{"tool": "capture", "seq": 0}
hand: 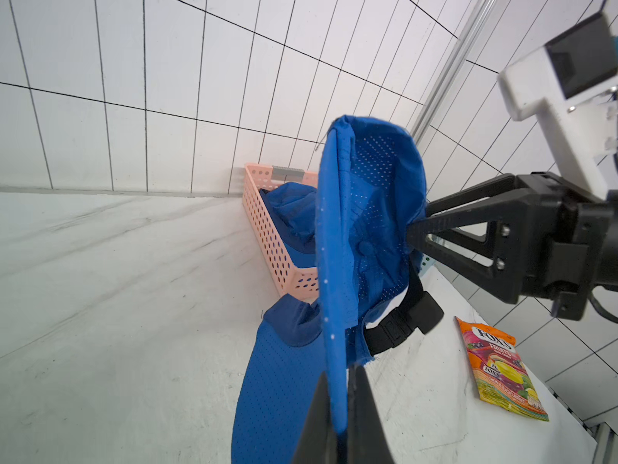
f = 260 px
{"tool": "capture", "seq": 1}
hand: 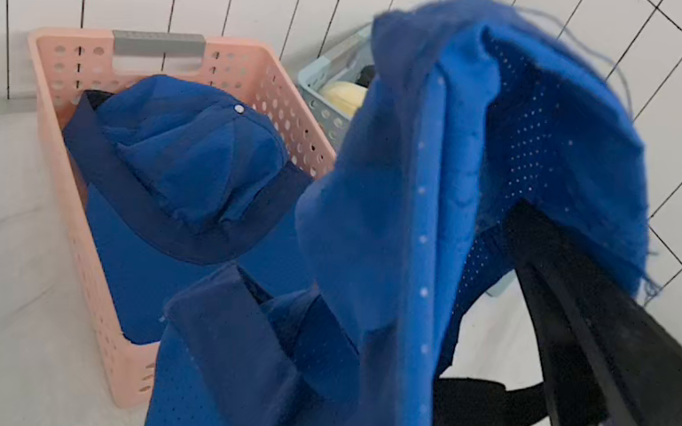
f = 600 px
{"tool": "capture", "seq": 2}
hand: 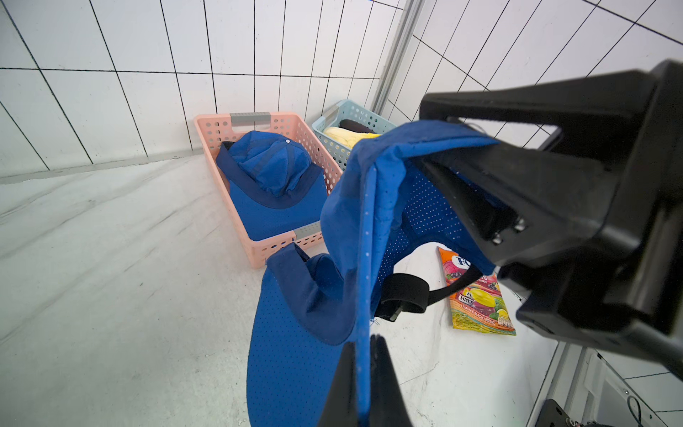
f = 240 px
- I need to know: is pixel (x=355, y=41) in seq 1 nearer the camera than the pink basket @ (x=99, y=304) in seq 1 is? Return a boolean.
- false
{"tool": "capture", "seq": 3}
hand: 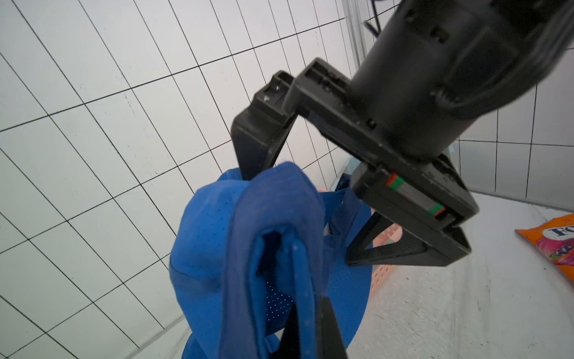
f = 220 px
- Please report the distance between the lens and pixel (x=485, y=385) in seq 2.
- Estimated at 38.9 centimetres.
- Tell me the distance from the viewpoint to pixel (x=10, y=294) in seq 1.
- 43.0 centimetres or so.
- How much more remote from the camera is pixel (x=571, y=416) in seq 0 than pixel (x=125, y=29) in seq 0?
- Estimated 6.6 centimetres.
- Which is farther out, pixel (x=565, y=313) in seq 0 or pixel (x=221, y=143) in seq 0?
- It's pixel (x=221, y=143) in seq 0.
